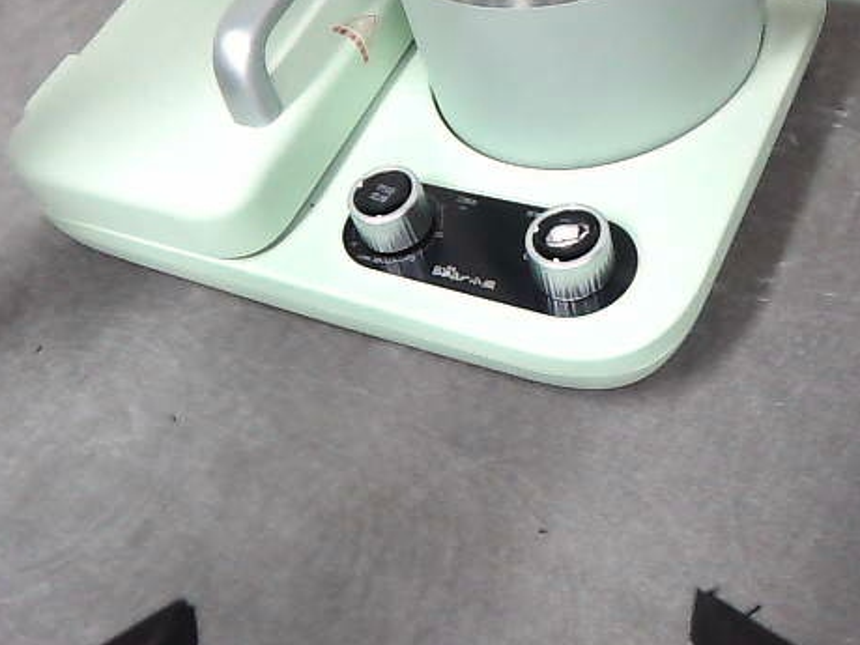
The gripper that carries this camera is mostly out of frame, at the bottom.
You're trying to reach the knob at pixel (387,202). Move left or right?
a. left b. right
a

What is the depth gap between the gripper fingertips and the knob at pixel (387,202), along the approach direction only?
a. 58 millimetres b. 124 millimetres c. 556 millimetres d. 262 millimetres
d

